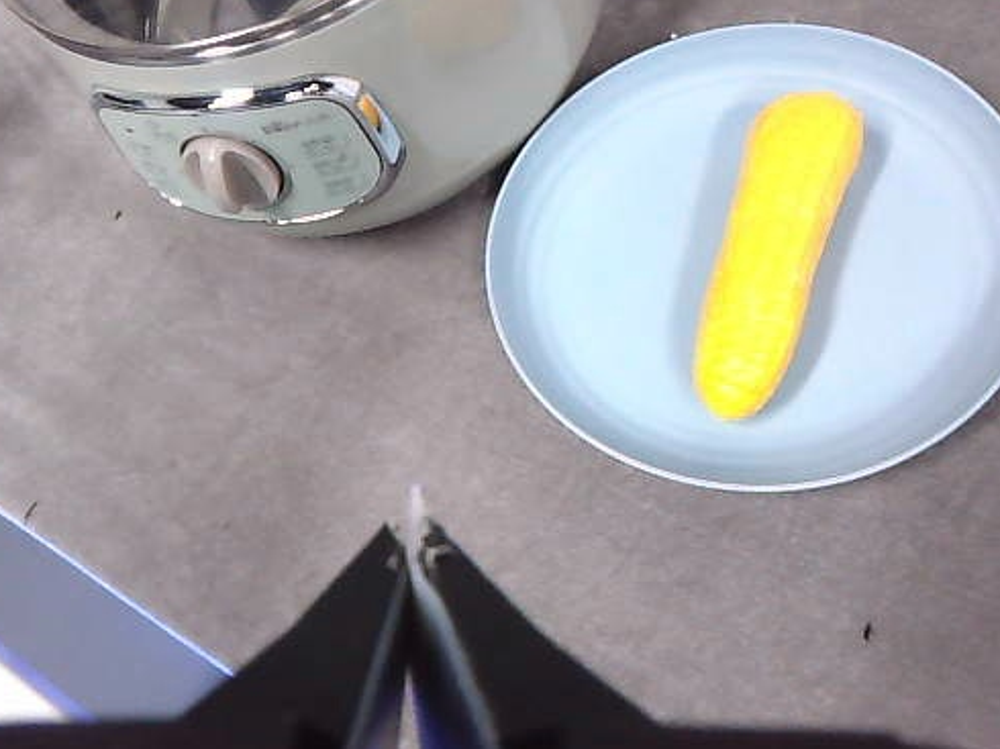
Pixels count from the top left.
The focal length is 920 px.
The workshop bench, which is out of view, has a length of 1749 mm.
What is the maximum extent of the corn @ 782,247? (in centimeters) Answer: 13
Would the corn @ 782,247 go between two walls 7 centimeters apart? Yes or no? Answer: Yes
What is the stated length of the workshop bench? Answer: 1749 mm
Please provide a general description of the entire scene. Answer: A light blue plate holding a yellow ear of corn rests on a mottled grey surface, beside a pale green appliance with a control knob. The dark, pointed jaws of a gripper extend into view from the bottom edge, and a bluish object is partly visible at the lower left.
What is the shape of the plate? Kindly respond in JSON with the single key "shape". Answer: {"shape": "round"}
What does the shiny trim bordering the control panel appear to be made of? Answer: The trim appears to be made of polished metal or a chrome-like material.
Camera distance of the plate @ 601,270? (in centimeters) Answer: 38
